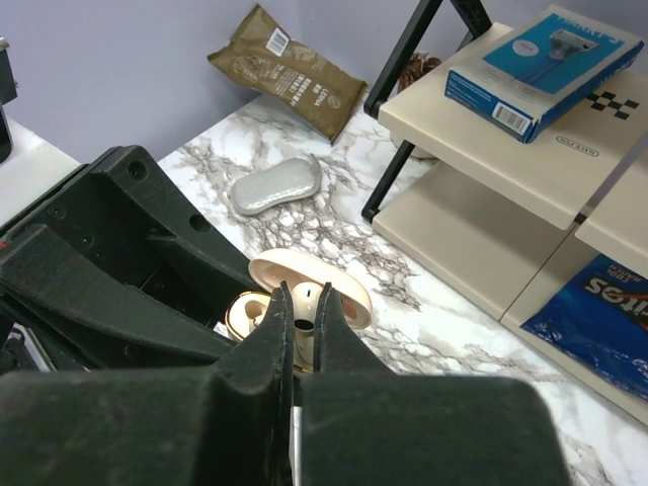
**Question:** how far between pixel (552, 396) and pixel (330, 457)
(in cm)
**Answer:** 55.5 cm

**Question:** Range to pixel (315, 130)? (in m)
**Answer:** 0.776 m

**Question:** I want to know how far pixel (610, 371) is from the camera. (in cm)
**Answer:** 43.4 cm

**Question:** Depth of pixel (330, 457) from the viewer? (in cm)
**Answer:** 3.0 cm

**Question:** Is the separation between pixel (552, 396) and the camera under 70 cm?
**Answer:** yes

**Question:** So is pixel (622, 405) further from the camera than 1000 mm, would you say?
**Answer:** no

